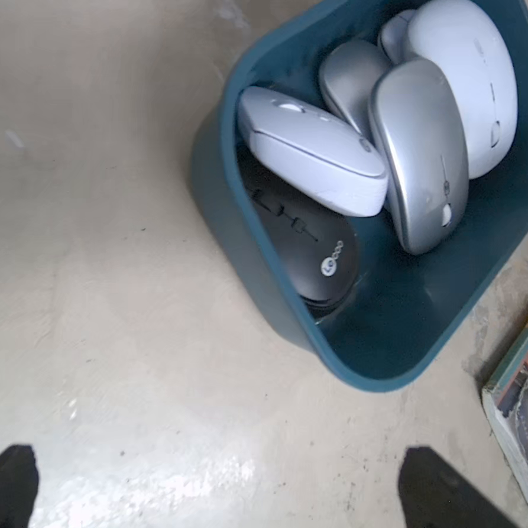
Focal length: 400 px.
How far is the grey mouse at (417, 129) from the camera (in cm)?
21.9
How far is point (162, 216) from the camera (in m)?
0.20
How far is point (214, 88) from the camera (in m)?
0.22
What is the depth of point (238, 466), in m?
0.22
